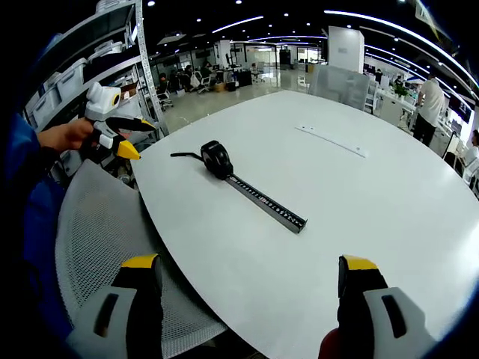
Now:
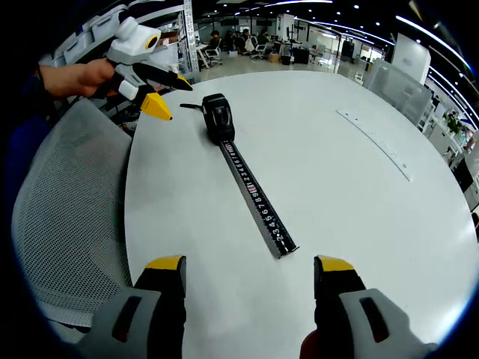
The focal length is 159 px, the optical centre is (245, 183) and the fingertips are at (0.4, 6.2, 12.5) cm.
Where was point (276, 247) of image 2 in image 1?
[294, 226]
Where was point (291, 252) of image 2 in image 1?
[304, 225]
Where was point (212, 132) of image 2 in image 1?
[216, 170]
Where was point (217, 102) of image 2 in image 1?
[216, 148]
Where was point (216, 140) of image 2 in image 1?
[222, 176]
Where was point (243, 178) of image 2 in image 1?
[254, 195]
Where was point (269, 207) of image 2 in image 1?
[279, 206]
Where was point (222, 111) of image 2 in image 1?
[223, 154]
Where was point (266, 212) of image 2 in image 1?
[279, 209]
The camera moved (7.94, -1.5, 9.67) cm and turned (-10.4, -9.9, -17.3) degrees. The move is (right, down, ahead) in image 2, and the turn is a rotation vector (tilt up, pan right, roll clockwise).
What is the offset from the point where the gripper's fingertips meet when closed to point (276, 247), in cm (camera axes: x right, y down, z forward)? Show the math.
Same point in image 1: (294, 226)
Lens distortion: small
Without the rotation = (294, 226) rotated by (10.4, 9.9, 17.3) degrees = (311, 215)
Shift in x = 311 − 276 = 35 px
Pixels from centre = 311 − 245 = 66 px
Depth = (focal length × move right − pixels from centre × move ahead) ÷ shift = (159 × 7.94 − 66 × 9.67) ÷ 35 = (1262.46 − 638.22) ÷ 35 = 624.24 ÷ 35 = 17.8 cm
Right of the camera ≈ 3.7 cm
Down from the camera ≈ 7.7 cm
Offset = (right, down, depth) − fingertips = (3.7, 7.7, 17.8) − (0.4, 6.2, 12.5) = (3.3, 1.5, 5.3) cm
Between the fingers? no
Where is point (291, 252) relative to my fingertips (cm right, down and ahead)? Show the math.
Same point in image 1: (304, 225)
Lens distortion: small
Without the rotation = (304, 225) rotated by (10.4, 9.9, 17.3) degrees = (322, 218)
Shift in y = 218 − 252 = -34 px
Pixels from centre = 218 − 183 = 35 px
Depth = (focal length × move down − pixels from centre × move ahead) ÷ shift = (159 × (-1.5) − 35 × 9.67) ÷ (-34) = (-238.5 − 338.45) ÷ (-34) = -576.95 ÷ (-34) = 17.0 cm
Right of the camera ≈ 5.4 cm
Down from the camera ≈ 8.1 cm
Offset = (right, down, depth) − fingertips = (5.4, 8.1, 17.0) − (0.4, 6.2, 12.5) = (5.0, 1.9, 4.5) cm
Between the fingers? no
